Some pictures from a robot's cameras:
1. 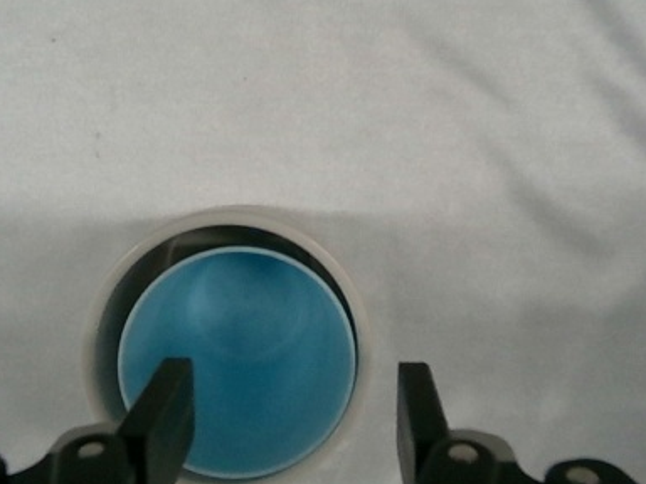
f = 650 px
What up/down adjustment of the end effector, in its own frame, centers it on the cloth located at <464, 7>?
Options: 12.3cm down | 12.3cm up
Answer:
12.3cm up
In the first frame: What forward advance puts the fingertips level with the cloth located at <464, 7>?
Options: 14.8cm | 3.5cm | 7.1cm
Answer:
14.8cm
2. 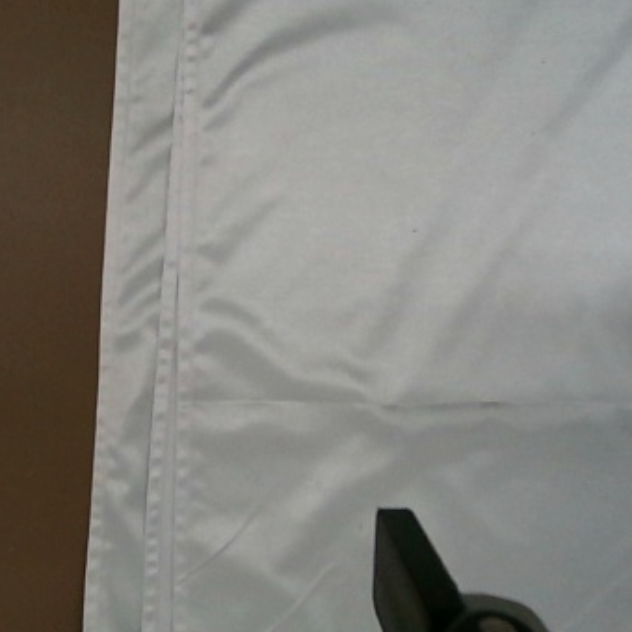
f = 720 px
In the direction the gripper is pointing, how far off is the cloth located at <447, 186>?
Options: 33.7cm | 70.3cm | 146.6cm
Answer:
33.7cm
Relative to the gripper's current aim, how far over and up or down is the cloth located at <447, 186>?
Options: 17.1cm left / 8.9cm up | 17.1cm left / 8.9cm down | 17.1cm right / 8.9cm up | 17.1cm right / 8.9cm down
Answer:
17.1cm right / 8.9cm up
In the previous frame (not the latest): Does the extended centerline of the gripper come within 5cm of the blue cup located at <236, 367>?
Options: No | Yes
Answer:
Yes
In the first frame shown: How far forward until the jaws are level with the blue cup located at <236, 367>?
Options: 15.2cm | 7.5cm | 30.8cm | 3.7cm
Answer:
7.5cm
